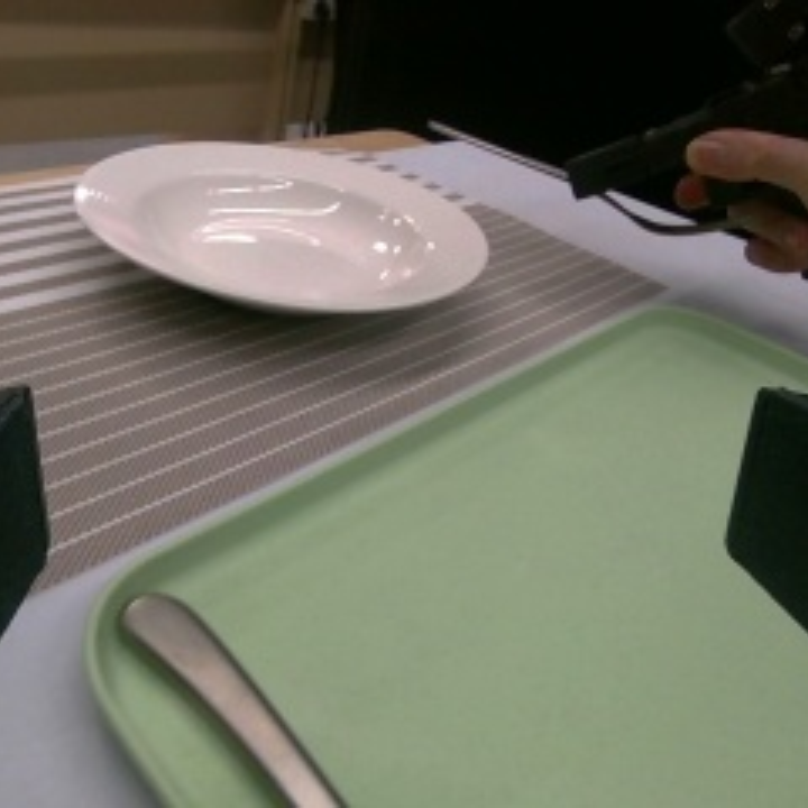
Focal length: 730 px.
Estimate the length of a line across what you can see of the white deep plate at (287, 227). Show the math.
Physical size ≈ 20.4 cm
Edge pixels: (75, 194), (483, 263)
Apparent size = sqrt((483 - 75)^2 + (263 - 194)^2) = 414 px
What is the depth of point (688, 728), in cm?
19.9
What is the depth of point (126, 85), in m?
1.687
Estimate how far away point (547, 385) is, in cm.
33.5
